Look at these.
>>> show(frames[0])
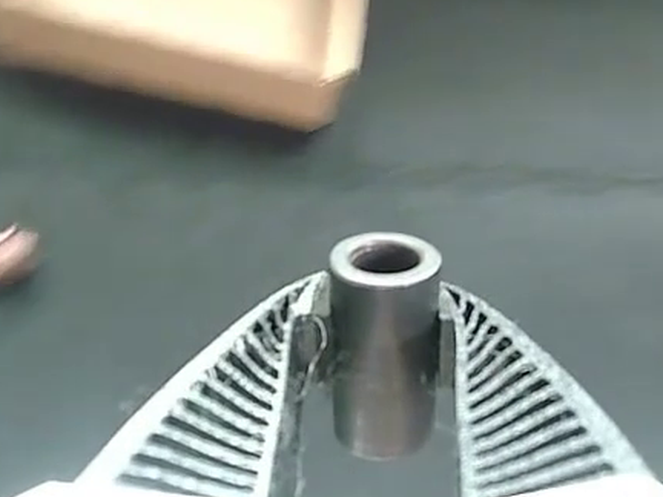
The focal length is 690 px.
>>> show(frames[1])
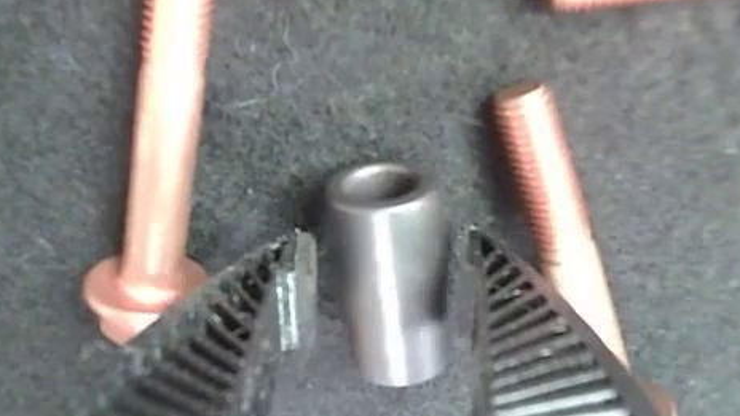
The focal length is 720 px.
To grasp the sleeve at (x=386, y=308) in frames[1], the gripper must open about nineteen millimetres.
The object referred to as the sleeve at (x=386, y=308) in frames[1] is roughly thirty-nine millimetres long.
